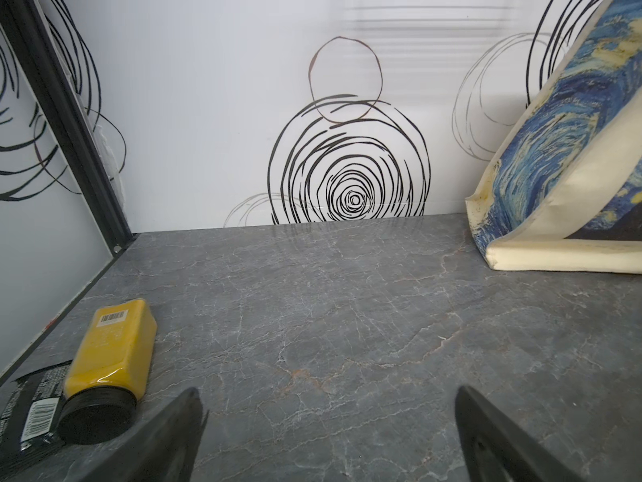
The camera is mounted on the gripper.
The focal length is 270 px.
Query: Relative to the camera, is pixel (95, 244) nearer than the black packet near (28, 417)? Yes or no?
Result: no
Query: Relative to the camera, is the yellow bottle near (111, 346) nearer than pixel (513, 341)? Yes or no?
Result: yes
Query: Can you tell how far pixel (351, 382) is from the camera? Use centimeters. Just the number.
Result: 23.6
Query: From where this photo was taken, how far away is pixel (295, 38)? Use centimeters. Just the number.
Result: 40.9
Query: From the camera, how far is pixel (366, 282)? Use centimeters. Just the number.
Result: 34.6
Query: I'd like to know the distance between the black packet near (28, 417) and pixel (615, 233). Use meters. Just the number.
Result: 0.580
